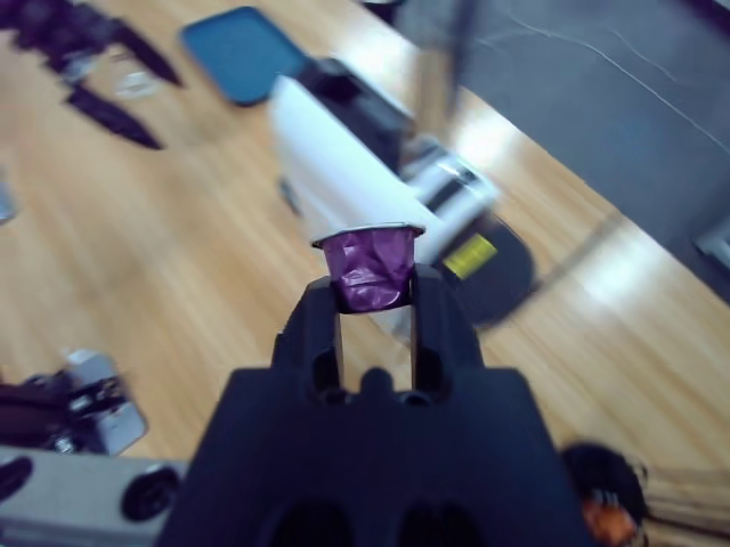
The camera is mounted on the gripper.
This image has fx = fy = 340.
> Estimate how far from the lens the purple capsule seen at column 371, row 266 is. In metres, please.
~0.108 m
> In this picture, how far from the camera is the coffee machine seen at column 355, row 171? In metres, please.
~0.266 m
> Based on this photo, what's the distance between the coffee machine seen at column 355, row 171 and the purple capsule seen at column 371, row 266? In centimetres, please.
~18.1 cm
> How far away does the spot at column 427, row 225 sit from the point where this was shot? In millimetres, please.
~244 mm
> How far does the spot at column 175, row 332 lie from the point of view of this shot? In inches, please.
~16.0 in
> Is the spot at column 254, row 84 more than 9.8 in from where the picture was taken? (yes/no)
Yes
